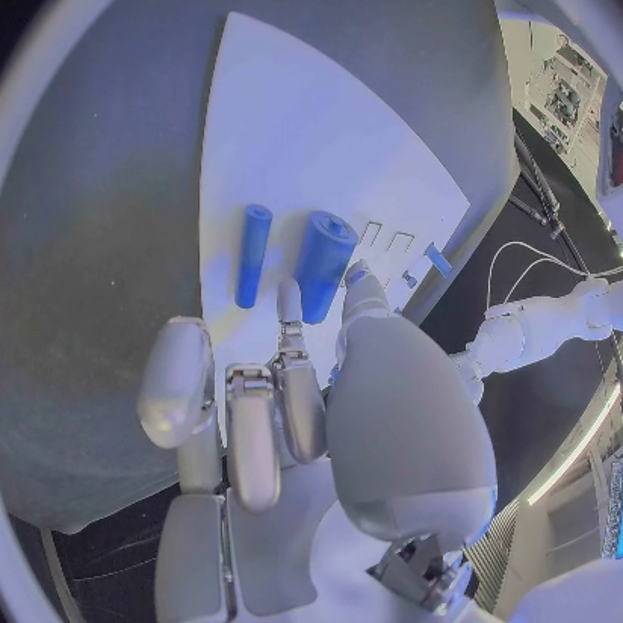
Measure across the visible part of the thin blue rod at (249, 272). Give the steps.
Actual size ≈ 4.9 cm
Opposite edges: (245, 308), (259, 206)
Apparent size = √((259 - 245)² + (308 - 206)²) = 103 px
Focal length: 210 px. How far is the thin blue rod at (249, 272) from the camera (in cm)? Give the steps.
Depth = focal length × actual size / apparent size = 210 × 4.9 / 103 = 10.0 cm
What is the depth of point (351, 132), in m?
0.095
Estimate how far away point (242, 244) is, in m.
0.095
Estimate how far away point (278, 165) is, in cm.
8.7
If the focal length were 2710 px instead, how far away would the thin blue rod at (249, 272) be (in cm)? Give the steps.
Depth = focal length × actual size / apparent size = 2710 × 4.9 / 103 = 128.9 cm
